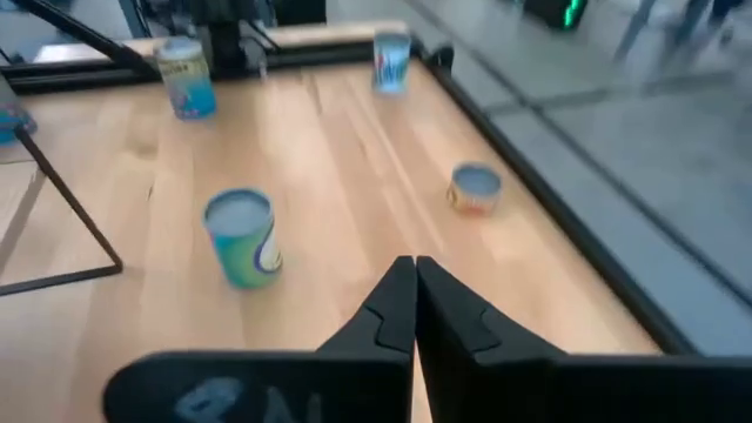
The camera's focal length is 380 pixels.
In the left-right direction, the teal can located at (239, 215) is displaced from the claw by fourteen centimetres to the left.
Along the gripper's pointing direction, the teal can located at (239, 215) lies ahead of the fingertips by twenty-four centimetres.
